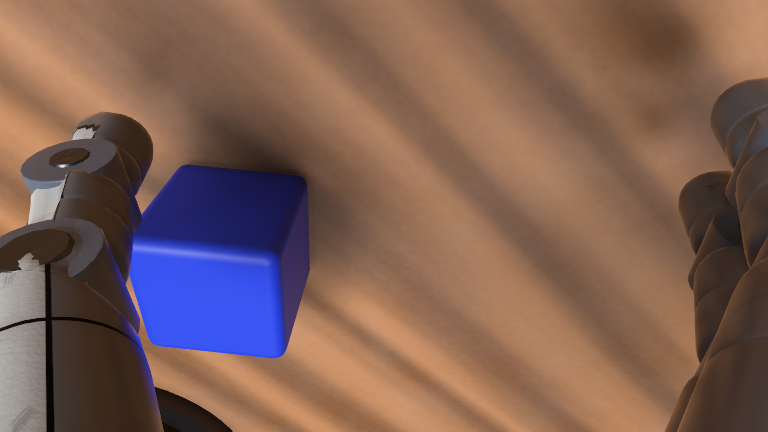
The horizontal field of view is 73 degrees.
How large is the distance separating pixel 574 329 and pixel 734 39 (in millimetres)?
117

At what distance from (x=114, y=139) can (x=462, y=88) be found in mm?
94

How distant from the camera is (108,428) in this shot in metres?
0.058

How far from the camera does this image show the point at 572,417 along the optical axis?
0.243 m

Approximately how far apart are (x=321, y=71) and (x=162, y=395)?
18.7 centimetres

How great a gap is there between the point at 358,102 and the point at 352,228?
4.9 cm

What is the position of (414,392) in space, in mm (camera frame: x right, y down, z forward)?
(14, 82, 242)

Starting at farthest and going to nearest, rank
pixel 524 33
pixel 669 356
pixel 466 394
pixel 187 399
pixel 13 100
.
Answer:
pixel 187 399, pixel 466 394, pixel 669 356, pixel 13 100, pixel 524 33

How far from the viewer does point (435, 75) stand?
15.2 cm

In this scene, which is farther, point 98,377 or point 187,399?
point 187,399

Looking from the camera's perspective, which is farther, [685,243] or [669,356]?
[669,356]

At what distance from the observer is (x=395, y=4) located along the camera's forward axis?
142 mm

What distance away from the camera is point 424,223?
18.4 centimetres

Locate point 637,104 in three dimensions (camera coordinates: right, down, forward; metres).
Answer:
(0.075, -0.033, 0.153)

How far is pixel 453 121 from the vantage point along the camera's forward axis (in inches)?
6.32

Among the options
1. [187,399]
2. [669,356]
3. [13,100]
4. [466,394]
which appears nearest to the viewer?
[13,100]

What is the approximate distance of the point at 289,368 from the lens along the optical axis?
0.783ft

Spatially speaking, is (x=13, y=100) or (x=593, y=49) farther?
(x=13, y=100)

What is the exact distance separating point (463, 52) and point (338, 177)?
0.190 feet

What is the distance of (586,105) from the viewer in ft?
0.505

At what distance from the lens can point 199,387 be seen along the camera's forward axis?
0.253 meters

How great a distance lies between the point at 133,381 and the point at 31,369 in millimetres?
11

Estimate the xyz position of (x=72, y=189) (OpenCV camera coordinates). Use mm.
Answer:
(-58, -5, 97)
